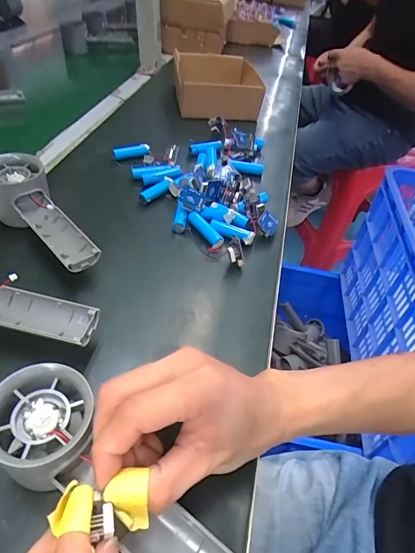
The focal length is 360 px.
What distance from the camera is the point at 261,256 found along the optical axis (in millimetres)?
400

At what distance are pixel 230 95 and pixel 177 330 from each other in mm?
437

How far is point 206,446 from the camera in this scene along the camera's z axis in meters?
0.197

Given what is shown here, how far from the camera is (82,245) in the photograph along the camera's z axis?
335 millimetres

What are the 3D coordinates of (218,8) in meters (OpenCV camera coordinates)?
(0.023, -0.533, 0.717)

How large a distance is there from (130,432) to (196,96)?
572 millimetres

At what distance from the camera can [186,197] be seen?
1.304 ft

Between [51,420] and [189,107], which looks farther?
[189,107]

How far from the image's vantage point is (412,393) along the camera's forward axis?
28.0 centimetres

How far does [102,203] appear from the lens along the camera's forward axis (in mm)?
424

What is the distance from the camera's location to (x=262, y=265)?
1.285 feet

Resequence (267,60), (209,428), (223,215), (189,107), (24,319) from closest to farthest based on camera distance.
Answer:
(209,428) → (24,319) → (223,215) → (189,107) → (267,60)

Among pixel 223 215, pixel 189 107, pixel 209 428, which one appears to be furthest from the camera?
pixel 189 107

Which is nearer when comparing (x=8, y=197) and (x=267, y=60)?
(x=8, y=197)

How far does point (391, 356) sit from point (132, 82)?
0.655 m

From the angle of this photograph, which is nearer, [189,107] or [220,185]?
[220,185]

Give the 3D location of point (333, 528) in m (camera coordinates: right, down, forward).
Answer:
(0.117, 0.233, 0.333)

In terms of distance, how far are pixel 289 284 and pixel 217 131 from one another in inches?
20.46

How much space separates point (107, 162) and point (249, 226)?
21.7 cm

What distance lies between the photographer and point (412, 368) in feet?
0.965

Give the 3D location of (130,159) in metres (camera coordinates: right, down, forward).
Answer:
(-0.102, -0.153, 0.473)

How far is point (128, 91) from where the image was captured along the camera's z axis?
2.161 ft

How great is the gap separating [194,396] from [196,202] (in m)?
0.259
